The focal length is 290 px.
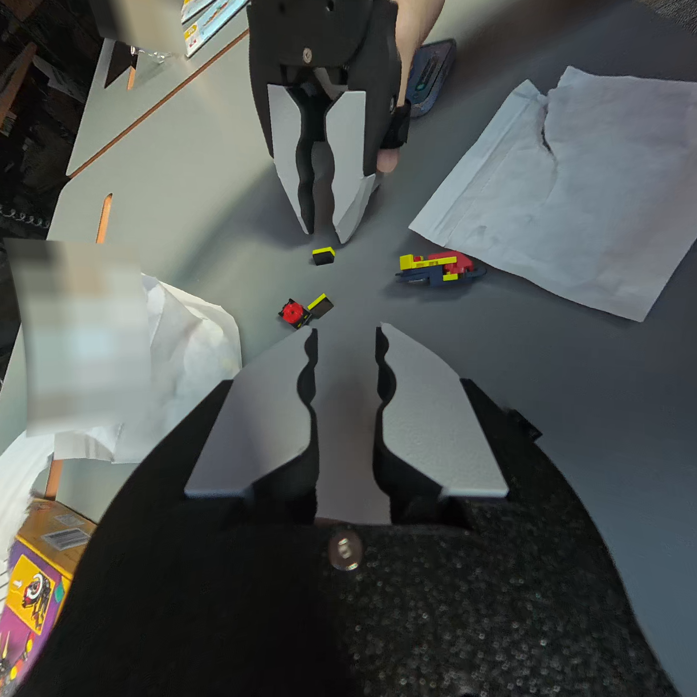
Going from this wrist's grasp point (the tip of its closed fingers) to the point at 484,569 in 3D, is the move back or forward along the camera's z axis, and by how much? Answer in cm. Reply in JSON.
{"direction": "back", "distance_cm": 9.7}

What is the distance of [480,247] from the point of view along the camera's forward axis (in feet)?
0.573

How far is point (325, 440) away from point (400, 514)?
6.1 cm

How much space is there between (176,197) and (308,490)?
0.431m

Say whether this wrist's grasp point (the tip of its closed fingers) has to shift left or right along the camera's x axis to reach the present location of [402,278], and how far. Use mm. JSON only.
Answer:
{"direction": "right", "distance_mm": 35}

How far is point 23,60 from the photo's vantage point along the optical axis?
1866 millimetres

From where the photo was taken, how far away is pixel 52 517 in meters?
0.242

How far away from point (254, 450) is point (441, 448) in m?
0.046

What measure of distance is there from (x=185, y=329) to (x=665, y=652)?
269 millimetres

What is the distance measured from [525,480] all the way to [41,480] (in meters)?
0.431

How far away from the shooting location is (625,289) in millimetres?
145

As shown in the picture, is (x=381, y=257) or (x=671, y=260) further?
(x=381, y=257)

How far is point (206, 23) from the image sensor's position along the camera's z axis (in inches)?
20.76

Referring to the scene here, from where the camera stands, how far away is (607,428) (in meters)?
0.135

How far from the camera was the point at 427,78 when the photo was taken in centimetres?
24.5

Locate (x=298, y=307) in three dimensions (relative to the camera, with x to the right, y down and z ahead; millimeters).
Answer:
(-38, -31, 223)

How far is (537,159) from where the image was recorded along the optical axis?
17.7 cm

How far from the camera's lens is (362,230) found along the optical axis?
23.3 cm

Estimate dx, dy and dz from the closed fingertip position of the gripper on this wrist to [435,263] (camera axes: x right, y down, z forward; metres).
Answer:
(0.052, -0.041, 0.028)

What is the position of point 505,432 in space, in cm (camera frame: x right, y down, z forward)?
(4.1, 2.2, 7.5)

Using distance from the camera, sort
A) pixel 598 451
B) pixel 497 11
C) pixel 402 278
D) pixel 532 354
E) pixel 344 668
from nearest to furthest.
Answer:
pixel 344 668
pixel 598 451
pixel 532 354
pixel 402 278
pixel 497 11

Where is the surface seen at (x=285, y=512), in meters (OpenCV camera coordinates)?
(-0.013, 0.033, 0.058)

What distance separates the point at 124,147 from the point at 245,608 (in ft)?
2.337

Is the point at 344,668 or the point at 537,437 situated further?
the point at 537,437

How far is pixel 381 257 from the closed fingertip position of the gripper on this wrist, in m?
0.096

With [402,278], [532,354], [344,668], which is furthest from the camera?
[402,278]
